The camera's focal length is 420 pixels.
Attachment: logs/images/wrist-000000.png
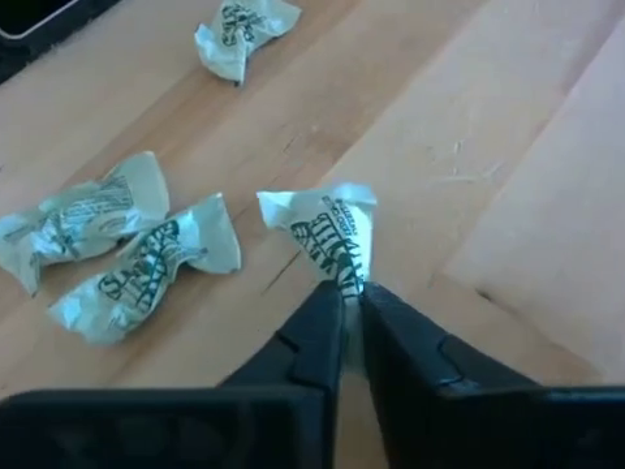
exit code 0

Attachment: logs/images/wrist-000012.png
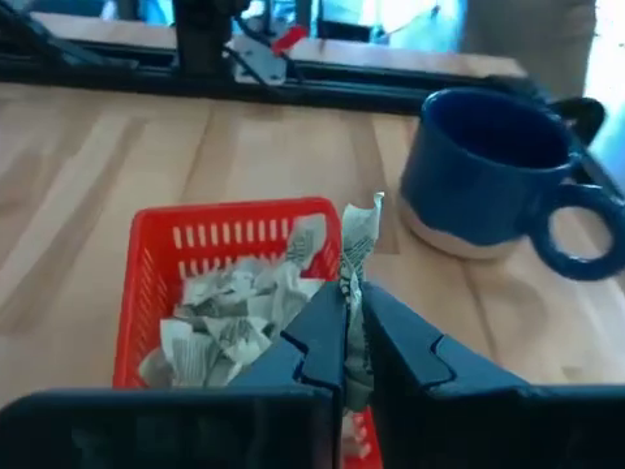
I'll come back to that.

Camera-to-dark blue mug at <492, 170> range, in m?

I'd estimate 0.252 meters.

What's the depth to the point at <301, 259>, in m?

I'd say 0.244 meters.

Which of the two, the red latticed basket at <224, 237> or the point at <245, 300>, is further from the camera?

I'd go with the red latticed basket at <224, 237>.

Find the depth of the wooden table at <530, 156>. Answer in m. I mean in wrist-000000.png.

Estimated at 0.128 meters.

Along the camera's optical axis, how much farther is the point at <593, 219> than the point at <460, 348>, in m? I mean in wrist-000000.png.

Around 0.044 meters deeper.

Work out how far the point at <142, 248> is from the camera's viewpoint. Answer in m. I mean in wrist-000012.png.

That's 0.221 meters.

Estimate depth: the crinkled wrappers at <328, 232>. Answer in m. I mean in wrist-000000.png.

Looks like 0.114 meters.

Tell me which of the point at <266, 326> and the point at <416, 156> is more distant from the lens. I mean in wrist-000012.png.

It would be the point at <416, 156>.

